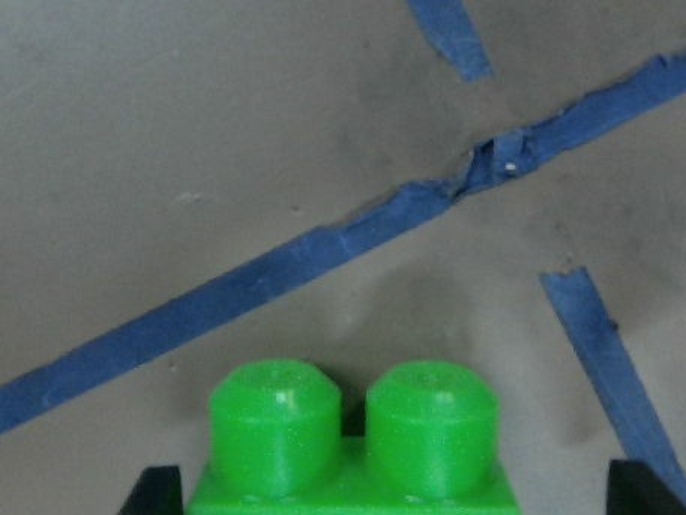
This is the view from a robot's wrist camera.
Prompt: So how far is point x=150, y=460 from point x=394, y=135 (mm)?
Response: 93

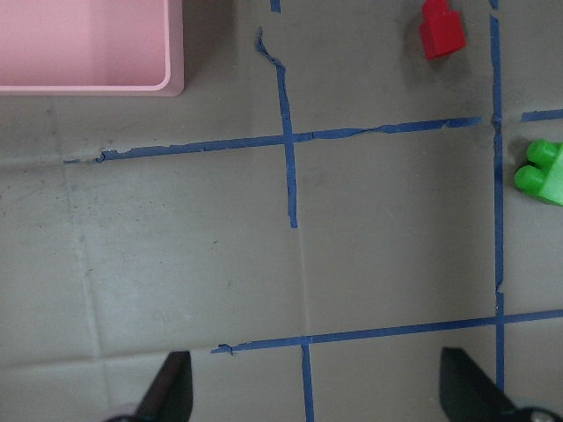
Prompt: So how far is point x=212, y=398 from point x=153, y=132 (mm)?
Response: 326

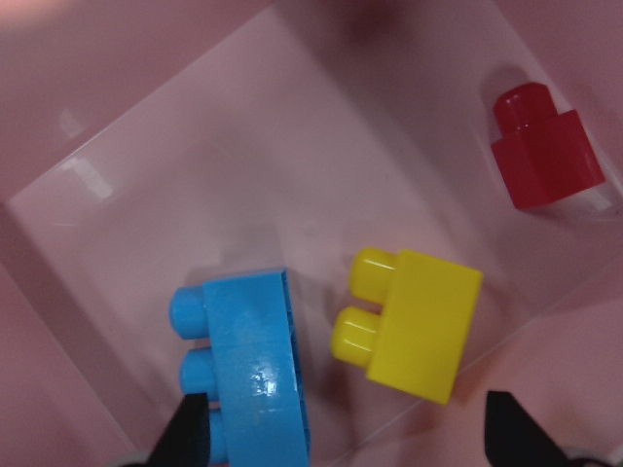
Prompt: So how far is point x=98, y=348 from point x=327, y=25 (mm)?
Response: 221

